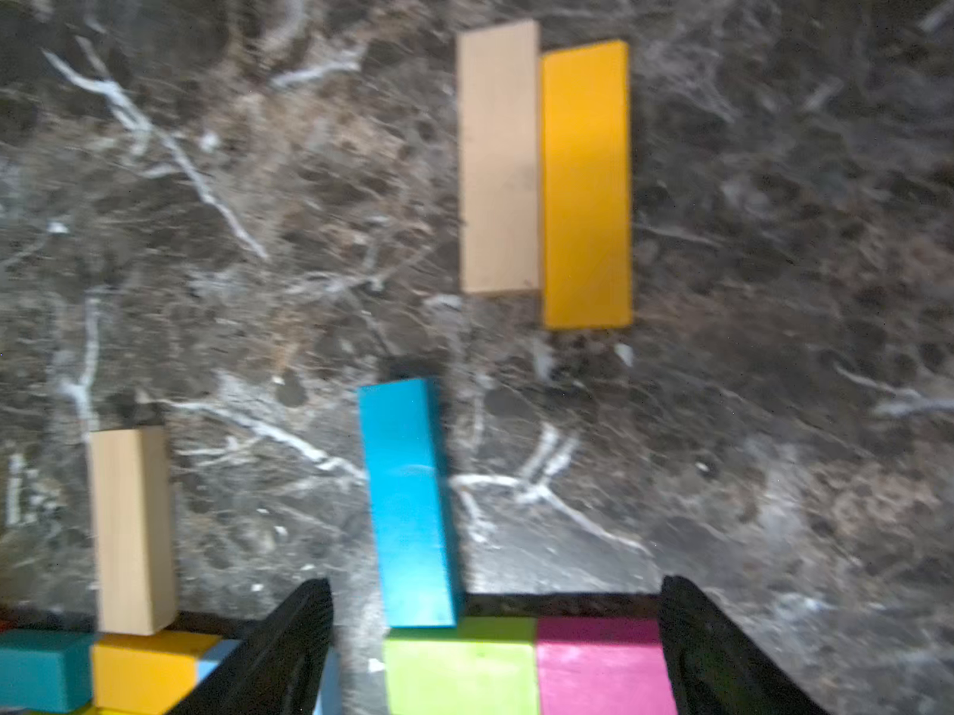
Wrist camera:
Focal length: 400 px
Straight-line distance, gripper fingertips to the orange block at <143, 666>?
about 199 millimetres
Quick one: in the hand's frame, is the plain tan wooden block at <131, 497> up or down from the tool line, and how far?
45 millimetres down
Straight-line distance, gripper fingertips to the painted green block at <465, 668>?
about 81 millimetres
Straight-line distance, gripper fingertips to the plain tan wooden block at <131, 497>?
about 188 millimetres
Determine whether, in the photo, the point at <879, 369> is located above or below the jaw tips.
above
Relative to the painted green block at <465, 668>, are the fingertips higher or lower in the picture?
higher
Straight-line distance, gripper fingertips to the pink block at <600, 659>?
about 77 millimetres
